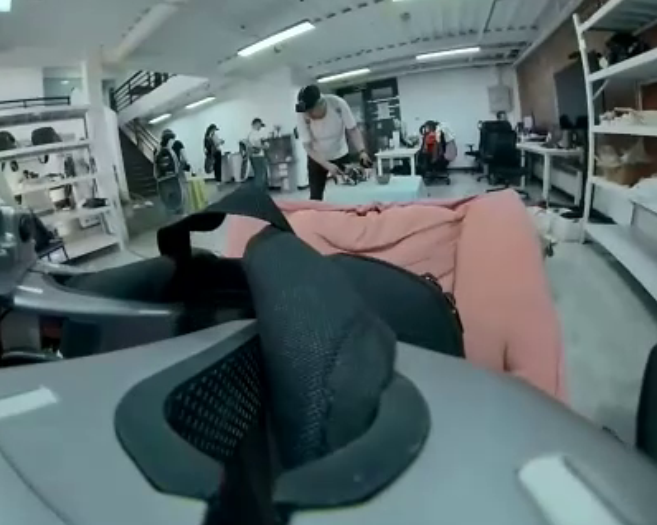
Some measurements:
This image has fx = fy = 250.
> Between the point at x=395, y=28 and the point at x=218, y=12, which is nearer the lens?
the point at x=218, y=12
> From where the camera is, is the point at x=93, y=12 the more distant one compared to the point at x=253, y=22?
no
> please estimate depth for the point at x=81, y=23
(in m) A rough figure will do.
roughly 1.1 m
> which is deeper the point at x=108, y=256 or the point at x=456, y=27
the point at x=456, y=27
> How far would I have to move to get from the point at x=253, y=22 to the point at x=456, y=27 in a straight line in m? A rough figure will do.
roughly 3.6 m
